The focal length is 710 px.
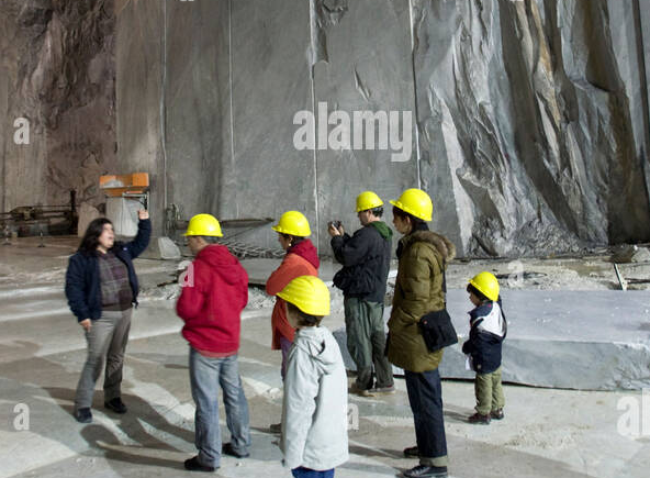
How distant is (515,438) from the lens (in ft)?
12.6

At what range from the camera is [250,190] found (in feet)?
37.4

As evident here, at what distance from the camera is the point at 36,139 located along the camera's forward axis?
2121cm

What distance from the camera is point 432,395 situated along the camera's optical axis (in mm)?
3382

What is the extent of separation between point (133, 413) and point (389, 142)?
6.26m

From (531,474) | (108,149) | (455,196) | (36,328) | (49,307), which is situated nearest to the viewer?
(531,474)

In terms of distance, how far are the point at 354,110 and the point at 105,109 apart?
13.8 m

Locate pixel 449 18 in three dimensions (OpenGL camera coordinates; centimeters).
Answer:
(166, 294, -921)

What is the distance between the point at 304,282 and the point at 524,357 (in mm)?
2412

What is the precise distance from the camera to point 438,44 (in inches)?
366

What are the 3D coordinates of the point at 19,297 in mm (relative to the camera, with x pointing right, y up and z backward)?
(-3543, -653, -8531)

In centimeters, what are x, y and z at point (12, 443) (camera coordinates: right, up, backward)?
(-158, -102, -378)

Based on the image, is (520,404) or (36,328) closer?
(520,404)

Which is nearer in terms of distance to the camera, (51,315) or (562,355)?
(562,355)

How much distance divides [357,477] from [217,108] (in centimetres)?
931

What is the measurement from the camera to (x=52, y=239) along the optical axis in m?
19.3

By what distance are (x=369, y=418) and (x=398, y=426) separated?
25 cm

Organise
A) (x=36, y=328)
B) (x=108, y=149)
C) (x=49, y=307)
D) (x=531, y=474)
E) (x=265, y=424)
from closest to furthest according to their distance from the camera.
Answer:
1. (x=531, y=474)
2. (x=265, y=424)
3. (x=36, y=328)
4. (x=49, y=307)
5. (x=108, y=149)

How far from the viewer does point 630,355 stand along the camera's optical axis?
4452 mm

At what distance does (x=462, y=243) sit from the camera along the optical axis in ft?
30.2

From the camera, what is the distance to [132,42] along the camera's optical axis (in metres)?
13.6

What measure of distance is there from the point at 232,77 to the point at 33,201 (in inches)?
469
